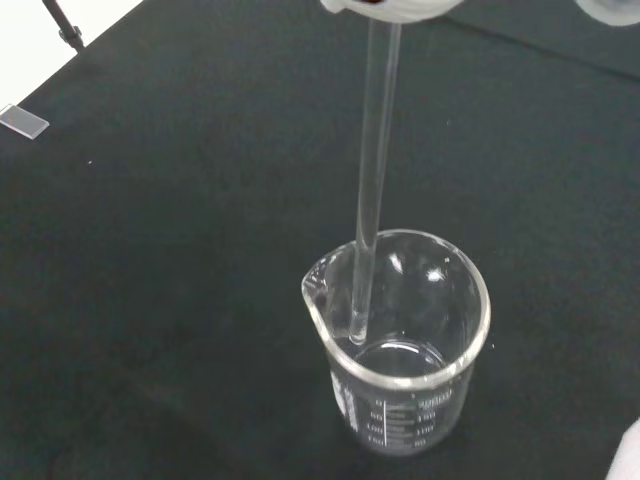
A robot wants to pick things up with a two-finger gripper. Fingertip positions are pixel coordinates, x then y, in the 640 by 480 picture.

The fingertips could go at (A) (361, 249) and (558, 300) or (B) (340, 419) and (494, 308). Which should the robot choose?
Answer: B

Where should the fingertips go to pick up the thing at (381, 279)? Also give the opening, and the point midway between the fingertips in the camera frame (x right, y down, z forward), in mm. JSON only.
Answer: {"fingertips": [[287, 328], [501, 338]], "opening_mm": 90, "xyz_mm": [29, 39, 259]}

